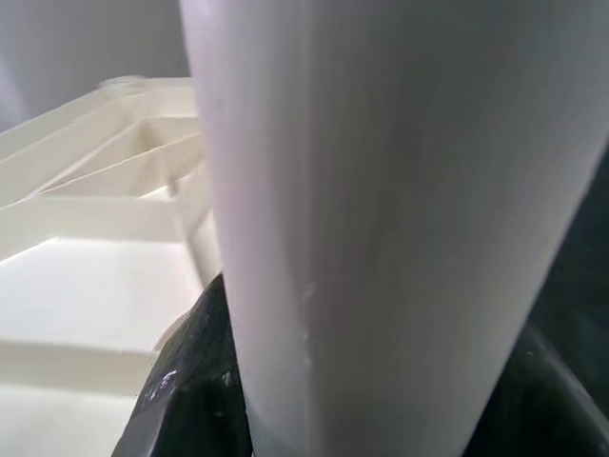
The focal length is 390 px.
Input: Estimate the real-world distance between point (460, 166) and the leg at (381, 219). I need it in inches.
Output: ~0.4 in
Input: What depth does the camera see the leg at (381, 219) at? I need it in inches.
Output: 1.9 in or so.
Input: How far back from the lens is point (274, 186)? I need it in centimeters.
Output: About 4.9 cm from the camera.
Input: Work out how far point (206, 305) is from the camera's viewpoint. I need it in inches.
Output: 2.6 in from the camera.
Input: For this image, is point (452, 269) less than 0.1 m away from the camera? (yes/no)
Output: Yes
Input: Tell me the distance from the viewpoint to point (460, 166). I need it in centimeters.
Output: 4.5 cm or so.
